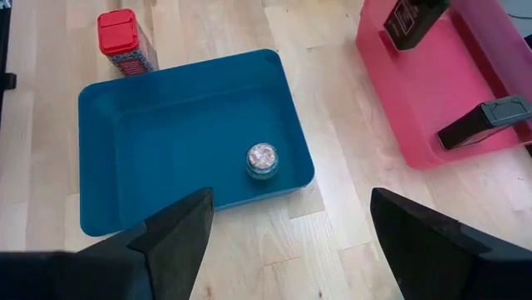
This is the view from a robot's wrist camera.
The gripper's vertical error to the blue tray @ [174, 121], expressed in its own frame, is 1.6 in down.
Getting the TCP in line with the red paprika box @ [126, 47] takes 7.4 in left and 2.3 in up.
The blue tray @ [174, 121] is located 12.6 in from the end effector's fingertips.
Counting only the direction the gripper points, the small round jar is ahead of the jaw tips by 7.4 in.
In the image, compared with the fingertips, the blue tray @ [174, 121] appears higher.
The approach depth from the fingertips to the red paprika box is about 10.4 in.
